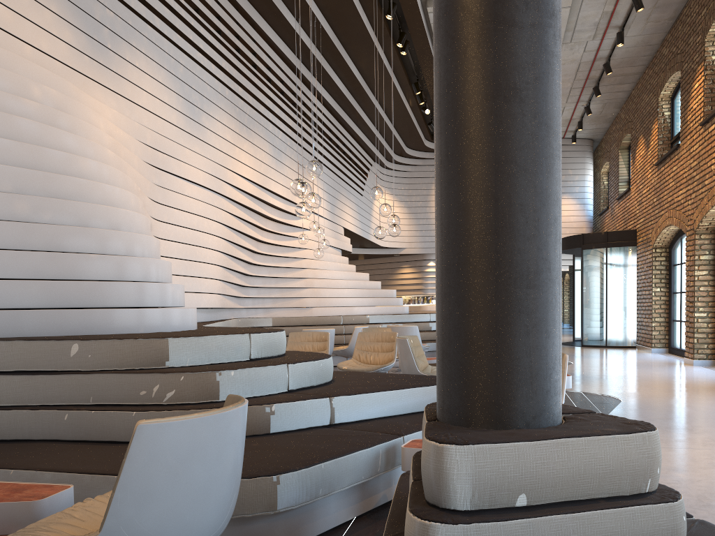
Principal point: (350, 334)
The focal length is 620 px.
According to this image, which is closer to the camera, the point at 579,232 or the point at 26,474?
the point at 26,474

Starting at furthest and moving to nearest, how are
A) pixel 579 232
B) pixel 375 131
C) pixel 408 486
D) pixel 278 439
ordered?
pixel 579 232, pixel 375 131, pixel 278 439, pixel 408 486

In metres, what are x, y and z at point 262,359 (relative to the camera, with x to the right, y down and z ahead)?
(-0.56, 0.16, 3.93)

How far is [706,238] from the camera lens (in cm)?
1010

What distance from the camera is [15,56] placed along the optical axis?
14.2ft

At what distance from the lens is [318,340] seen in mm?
7778

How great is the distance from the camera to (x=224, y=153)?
25.8 feet

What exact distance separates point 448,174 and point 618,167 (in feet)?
54.7

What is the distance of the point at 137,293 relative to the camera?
418 cm

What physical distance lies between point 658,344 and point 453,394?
41.8ft

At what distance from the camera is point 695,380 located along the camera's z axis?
837 cm

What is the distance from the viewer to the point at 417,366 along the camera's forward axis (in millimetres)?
5930

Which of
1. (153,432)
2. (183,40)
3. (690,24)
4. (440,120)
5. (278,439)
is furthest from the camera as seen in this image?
(690,24)

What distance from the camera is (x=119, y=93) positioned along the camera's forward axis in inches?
224

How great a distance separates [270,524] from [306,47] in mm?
9470

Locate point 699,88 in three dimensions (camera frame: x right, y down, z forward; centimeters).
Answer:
(559, -395, 987)

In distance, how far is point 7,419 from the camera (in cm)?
324

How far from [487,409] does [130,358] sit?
2.28 m

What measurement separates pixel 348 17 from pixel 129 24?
510 cm

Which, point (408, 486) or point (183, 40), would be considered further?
point (183, 40)

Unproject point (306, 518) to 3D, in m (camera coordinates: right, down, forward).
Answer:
(-0.20, 0.83, 2.76)

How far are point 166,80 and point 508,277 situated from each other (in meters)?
5.91

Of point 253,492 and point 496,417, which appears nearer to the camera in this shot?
point 496,417
